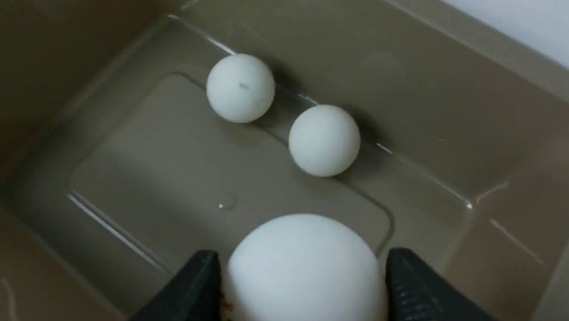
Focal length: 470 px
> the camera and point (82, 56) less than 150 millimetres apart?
No
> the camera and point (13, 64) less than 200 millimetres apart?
No
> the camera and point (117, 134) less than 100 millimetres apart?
No
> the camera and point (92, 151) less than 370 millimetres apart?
Yes
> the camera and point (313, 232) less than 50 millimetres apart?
No
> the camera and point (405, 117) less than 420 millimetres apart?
Yes
